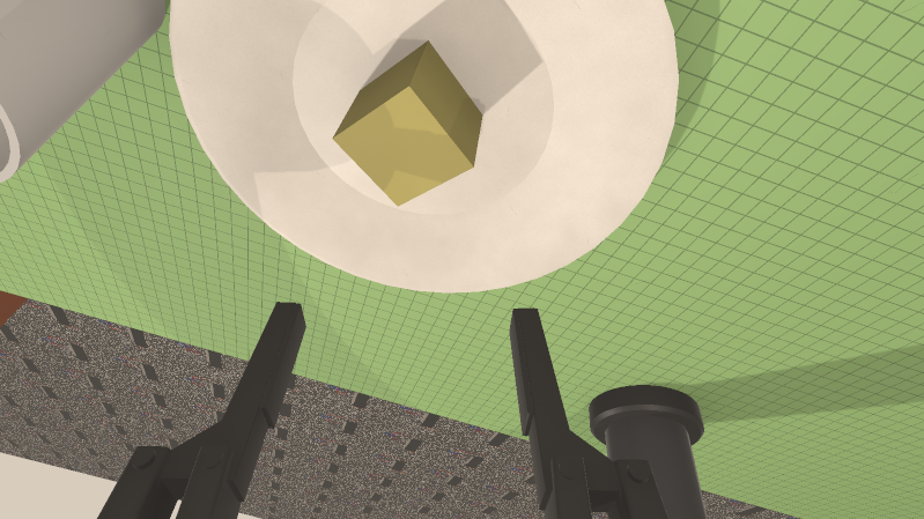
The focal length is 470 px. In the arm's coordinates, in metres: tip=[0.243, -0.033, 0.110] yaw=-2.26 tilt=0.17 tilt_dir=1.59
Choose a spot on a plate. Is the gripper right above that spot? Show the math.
Plate: pixel (509, 46)
Where the gripper would land: (444, 165)
Error right in the image ≈ 0.022 m
Error up in the image ≈ 0.035 m
Image right, in the arm's axes = (cos(yaw), sin(yaw)) = (cos(-2.26), sin(-2.26)) = (-0.636, -0.772)
Image up, in the arm's axes = (-sin(yaw), cos(yaw)) = (0.772, -0.636)
Move = error right · image right + error up · image up = 0.022 · (-0.636, -0.772) + 0.035 · (0.772, -0.636) = (0.013, -0.039) m
Target = tip + move = (0.243, -0.033) + (0.013, -0.039) = (0.256, -0.072) m
Length of the move = √(0.013² + (-0.039)²) = 0.041 m
Lined up (within 0.02 m)? 0.041 ≥ 0.02, so no
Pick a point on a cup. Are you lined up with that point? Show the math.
Cup: pixel (34, 53)
Where the gripper would land: (444, 165)
Error right in the image ≈ -0.130 m
Error up in the image ≈ 0.054 m
Image right, in the arm's axes = (cos(yaw), sin(yaw)) = (cos(-2.26), sin(-2.26)) = (-0.636, -0.772)
Image up, in the arm's axes = (-sin(yaw), cos(yaw)) = (0.772, -0.636)
Move = error right · image right + error up · image up = -0.130 · (-0.636, -0.772) + 0.054 · (0.772, -0.636) = (0.124, 0.066) m
Target = tip + move = (0.243, -0.033) + (0.124, 0.066) = (0.367, 0.033) m
Length of the move = √(0.124² + 0.066²) = 0.140 m
Lined up (within 0.02 m)? 0.140 ≥ 0.02, so no
